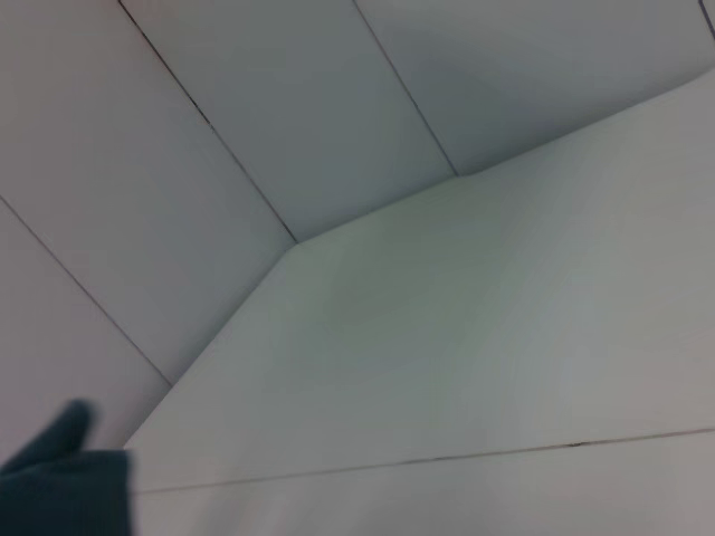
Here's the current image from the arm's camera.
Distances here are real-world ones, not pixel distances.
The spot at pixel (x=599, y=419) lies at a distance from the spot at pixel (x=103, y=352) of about 774 mm.
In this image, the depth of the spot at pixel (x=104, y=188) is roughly 1060 mm.
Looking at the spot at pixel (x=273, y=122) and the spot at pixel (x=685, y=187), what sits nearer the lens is the spot at pixel (x=685, y=187).
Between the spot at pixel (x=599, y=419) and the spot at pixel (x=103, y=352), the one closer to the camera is the spot at pixel (x=599, y=419).
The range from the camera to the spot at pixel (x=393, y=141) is 1075 mm.
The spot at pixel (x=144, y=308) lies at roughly 1073 mm from the camera.
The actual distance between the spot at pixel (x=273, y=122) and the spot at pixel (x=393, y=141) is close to 222 mm.
